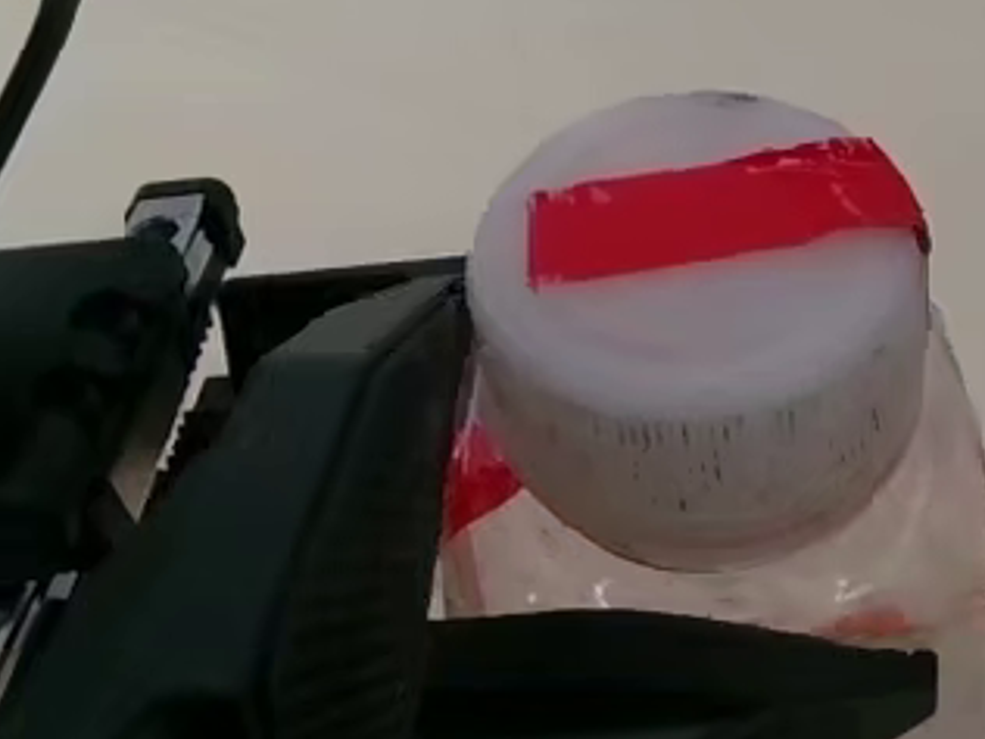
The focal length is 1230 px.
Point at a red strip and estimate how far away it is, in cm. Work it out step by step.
Position in the image: (787, 198)
Edge pixels: (532, 230), (910, 190)
Apparent size = √((910 − 532)² + (230 − 190)²) = 380 px
True size ≈ 3.2 cm
Distance = focal length × true size / apparent size = 1230 × 3.2 / 380 = 10.4 cm
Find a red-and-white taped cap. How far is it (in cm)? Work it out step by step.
Position in the image: (696, 269)
Edge pixels: (699, 95), (699, 565)
Apparent size = 565 − 95 = 470 px
True size ≈ 4.1 cm
Distance = focal length × true size / apparent size = 1230 × 4.1 / 470 = 10.7 cm
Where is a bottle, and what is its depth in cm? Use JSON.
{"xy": [730, 434], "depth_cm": 9.2}
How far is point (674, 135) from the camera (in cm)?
11.1
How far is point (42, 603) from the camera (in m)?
0.106
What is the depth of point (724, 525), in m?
0.096
